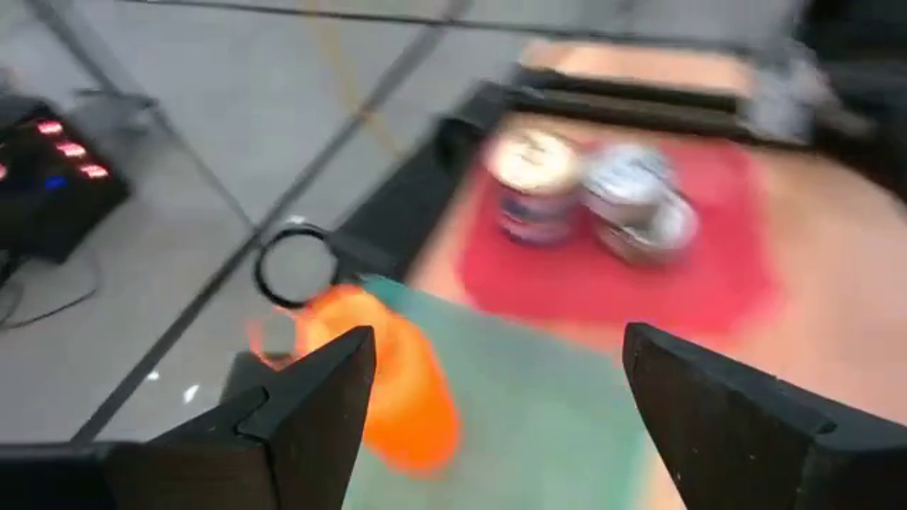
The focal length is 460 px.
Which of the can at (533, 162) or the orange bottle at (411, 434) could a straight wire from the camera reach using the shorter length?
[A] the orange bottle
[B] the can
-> [A] the orange bottle
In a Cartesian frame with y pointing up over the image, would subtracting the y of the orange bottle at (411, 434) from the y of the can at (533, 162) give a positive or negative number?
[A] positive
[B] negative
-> [A] positive
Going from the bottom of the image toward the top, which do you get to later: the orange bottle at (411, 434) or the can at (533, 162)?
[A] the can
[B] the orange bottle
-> [A] the can
